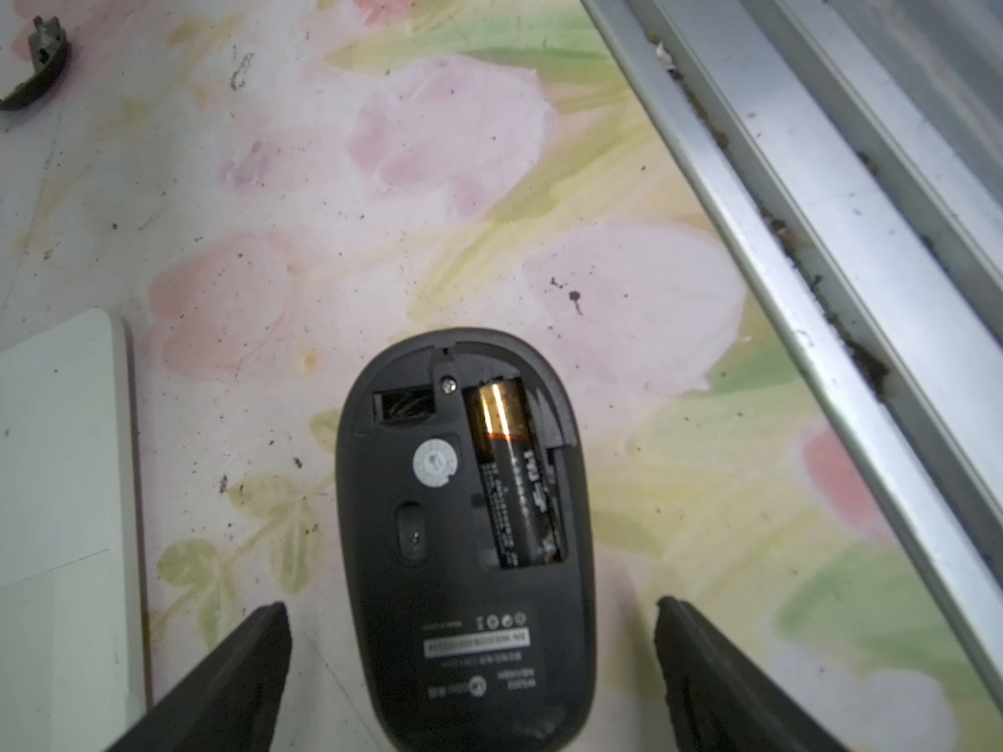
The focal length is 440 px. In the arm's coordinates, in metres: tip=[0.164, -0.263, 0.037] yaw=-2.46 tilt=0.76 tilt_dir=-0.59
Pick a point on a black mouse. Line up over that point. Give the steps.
Black mouse: at (457, 542)
Where the gripper would land: (473, 628)
Offset right in the picture ≈ -0.003 m
Offset up in the picture ≈ 0.017 m
Picture right, in the arm's axes = (cos(yaw), sin(yaw)) = (cos(-2.46), sin(-2.46)) = (-0.777, -0.630)
Picture up, in the arm's axes = (-sin(yaw), cos(yaw)) = (0.630, -0.777)
Move = offset right × picture right + offset up × picture up = -0.003 × (-0.777, -0.630) + 0.017 × (0.630, -0.777) = (0.013, -0.011) m
Goal = tip + move = (0.164, -0.263) + (0.013, -0.011) = (0.177, -0.274) m
Length of the move = √(0.013² + (-0.011)²) = 0.017 m
Already lined up (within 0.02 m)? 0.017 < 0.02, so yes
